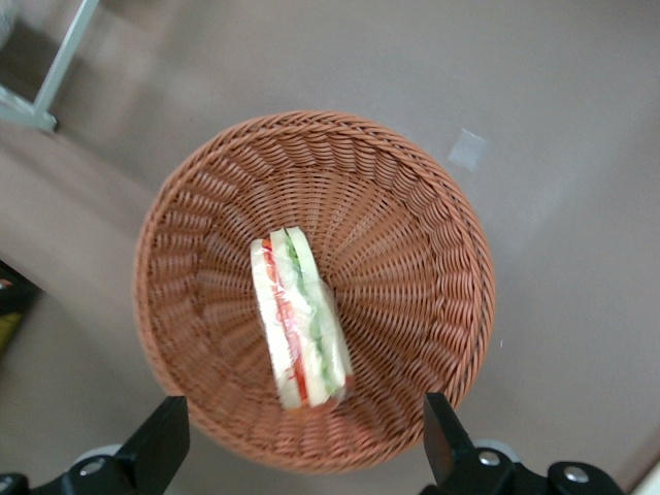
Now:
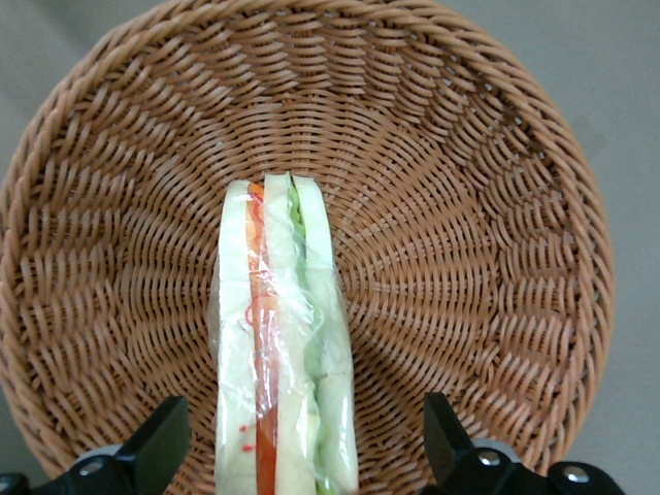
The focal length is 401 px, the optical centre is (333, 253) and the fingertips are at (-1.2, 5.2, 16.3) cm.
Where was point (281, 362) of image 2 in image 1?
[299, 335]
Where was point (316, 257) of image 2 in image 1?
[307, 276]
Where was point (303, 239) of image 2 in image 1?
[299, 267]
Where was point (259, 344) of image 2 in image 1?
[286, 329]
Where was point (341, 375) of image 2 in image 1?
[330, 334]
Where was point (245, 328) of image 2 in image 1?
[278, 323]
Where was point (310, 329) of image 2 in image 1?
[310, 316]
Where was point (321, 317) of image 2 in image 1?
[315, 308]
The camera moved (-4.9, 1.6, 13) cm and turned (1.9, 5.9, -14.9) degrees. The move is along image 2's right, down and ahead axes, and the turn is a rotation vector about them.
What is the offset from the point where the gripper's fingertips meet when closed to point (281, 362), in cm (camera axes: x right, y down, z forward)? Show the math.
In image 1: (299, 335)
Lens distortion: small
Corrected for the turn = (299, 335) rotated by (-1.9, -5.9, 14.9) degrees = (235, 333)
Parallax in x = 235 − 281 = -46 px
Pixels from centre = 235 − 333 = -98 px
Depth = (focal length × move right − pixels from centre × move ahead) ÷ parallax = (401 × (-4.9) − (-98) × 13) ÷ (-46) = (-1964.9 − (-1274)) ÷ (-46) = -690.9 ÷ (-46) = 15.0 cm
Right of the camera = (x − centre x) × depth ÷ focal length = (281 − 333) × 15.0 ÷ 401 = -1.9 cm
Down from the camera = (y − centre y) × depth ÷ focal length = (362 − 253) × 15.0 ÷ 401 = 4.1 cm
Offset = (right, down, depth) − fingertips = (-1.9, 4.1, 15.0) − (-1.2, 5.2, 16.3) = (-0.7, -1.1, -1.3) cm
Between the fingers? maybe
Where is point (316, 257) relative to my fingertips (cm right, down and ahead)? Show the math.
In image 1: (307, 276)
Lens distortion: small
Corrected for the turn = (307, 276) rotated by (-1.9, -5.9, 14.9) degrees = (259, 277)
Parallax in x = 259 − 316 = -57 px
Pixels from centre = 259 − 333 = -74 px
Depth = (focal length × move right − pixels from centre × move ahead) ÷ parallax = (401 × (-4.9) − (-74) × 13) ÷ (-57) = (-1964.9 − (-962)) ÷ (-57) = -1002.9 ÷ (-57) = 17.6 cm
Right of the camera = (x − centre x) × depth ÷ focal length = (316 − 333) × 17.6 ÷ 401 = -0.7 cm
Down from the camera = (y − centre y) × depth ÷ focal length = (257 − 253) × 17.6 ÷ 401 = 0.2 cm
Offset = (right, down, depth) − fingertips = (-0.7, 0.2, 17.6) − (-1.2, 5.2, 16.3) = (0.5, -5.0, 1.3) cm
Between the fingers? no
